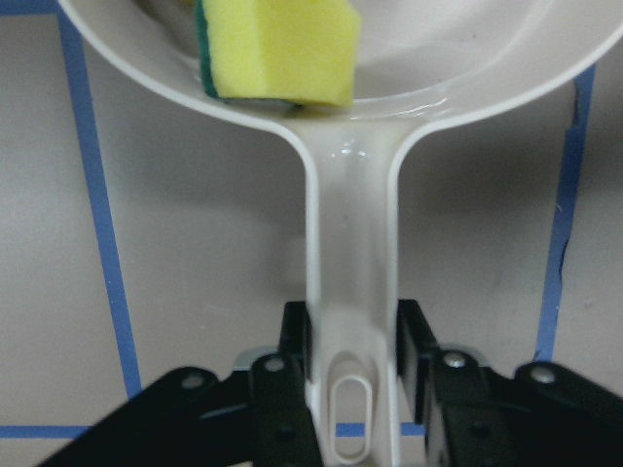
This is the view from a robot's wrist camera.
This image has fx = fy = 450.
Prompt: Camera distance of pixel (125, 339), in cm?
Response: 25 centimeters

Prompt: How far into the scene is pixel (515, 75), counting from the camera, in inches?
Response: 6 inches

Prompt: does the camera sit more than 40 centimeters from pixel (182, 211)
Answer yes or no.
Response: no

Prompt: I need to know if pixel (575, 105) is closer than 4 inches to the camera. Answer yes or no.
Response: no

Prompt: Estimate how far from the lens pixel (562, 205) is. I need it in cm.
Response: 23 centimeters

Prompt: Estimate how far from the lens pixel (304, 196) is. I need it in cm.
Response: 23 centimeters

